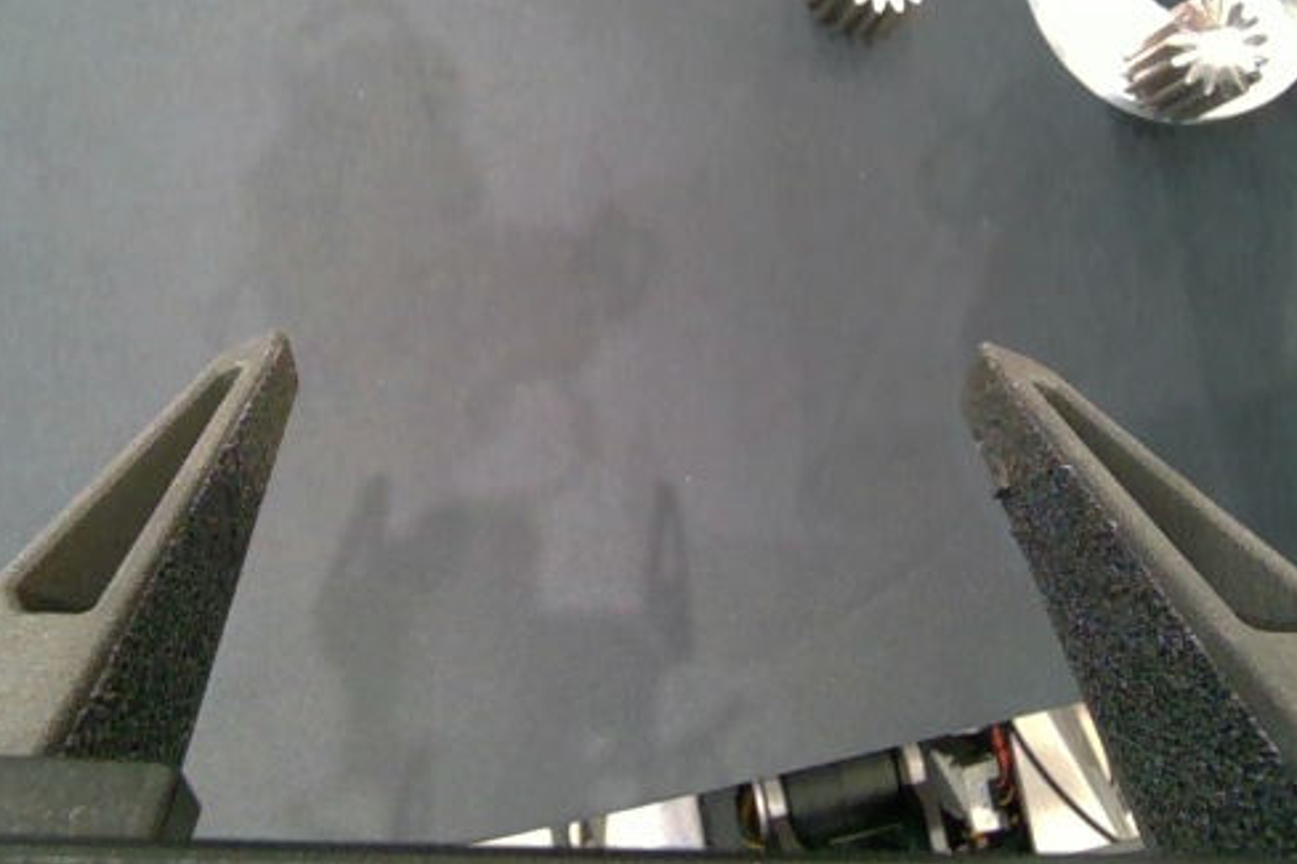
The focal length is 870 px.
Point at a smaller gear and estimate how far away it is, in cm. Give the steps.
Location: (1199, 59)
Edge pixels: (1163, 27), (1232, 96)
Apparent size = √((1232 - 1163)² + (96 - 27)²) = 98 px
Physical size ≈ 4.0 cm
Distance = focal length × physical size / apparent size = 870 × 4.0 / 98 = 35.5 cm
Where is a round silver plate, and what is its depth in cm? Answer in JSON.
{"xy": [1098, 14], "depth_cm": 36.3}
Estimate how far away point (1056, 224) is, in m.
0.355
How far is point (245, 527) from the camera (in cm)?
10.7
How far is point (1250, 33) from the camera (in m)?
0.340
